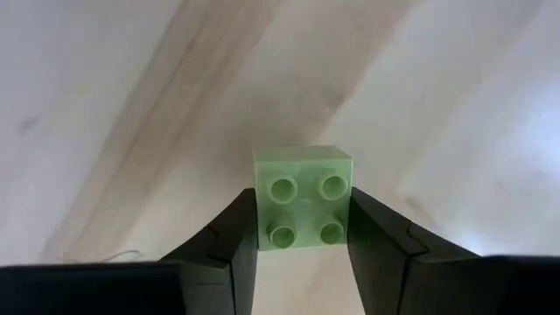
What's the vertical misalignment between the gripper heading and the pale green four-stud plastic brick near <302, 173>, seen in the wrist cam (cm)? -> up: 1.8
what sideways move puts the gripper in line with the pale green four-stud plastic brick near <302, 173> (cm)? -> left: 0.3
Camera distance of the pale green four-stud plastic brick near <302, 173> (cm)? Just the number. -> 9.2
